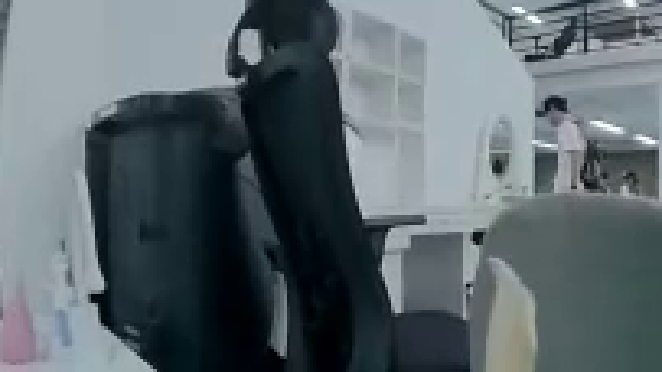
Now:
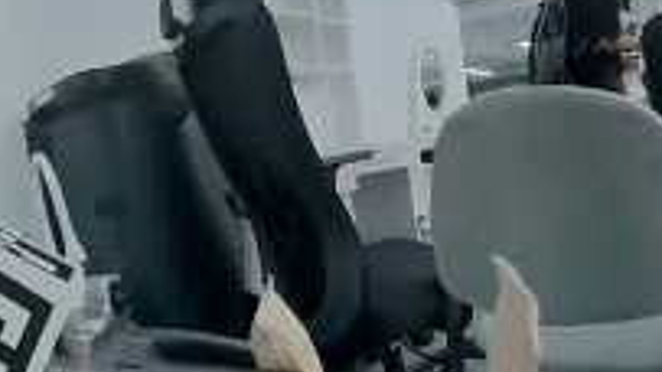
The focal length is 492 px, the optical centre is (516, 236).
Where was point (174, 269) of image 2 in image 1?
[205, 306]
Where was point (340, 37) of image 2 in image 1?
[415, 96]
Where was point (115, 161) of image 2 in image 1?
[166, 188]
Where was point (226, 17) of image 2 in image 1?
[290, 64]
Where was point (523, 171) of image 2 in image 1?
[580, 287]
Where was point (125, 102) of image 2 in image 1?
[184, 131]
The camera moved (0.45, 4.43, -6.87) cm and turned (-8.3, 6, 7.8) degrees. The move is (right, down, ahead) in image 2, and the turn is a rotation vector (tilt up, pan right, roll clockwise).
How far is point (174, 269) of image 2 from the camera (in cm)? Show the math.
Match in image 1: (205, 306)
Lens distortion: too large to triangulate
Depth: about 104.8 cm
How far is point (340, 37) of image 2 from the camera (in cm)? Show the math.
Match in image 1: (415, 96)
Lens distortion: too large to triangulate
Depth: about 298.2 cm
